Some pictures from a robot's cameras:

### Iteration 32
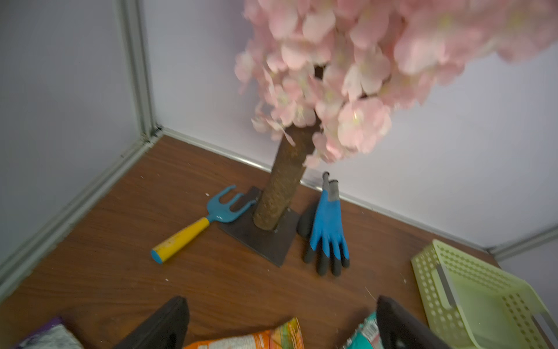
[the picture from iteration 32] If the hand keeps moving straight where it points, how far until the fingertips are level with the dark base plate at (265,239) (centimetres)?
about 25.9 centimetres


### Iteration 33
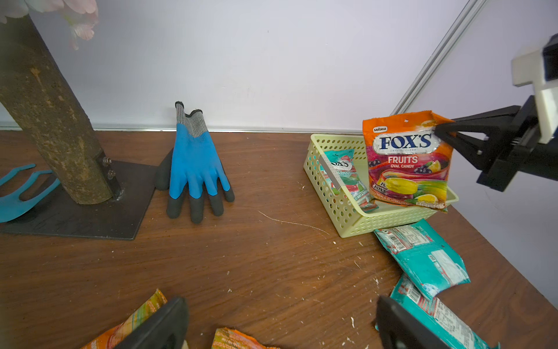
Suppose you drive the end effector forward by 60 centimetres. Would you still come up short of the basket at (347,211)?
no

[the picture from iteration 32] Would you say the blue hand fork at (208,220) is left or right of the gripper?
left

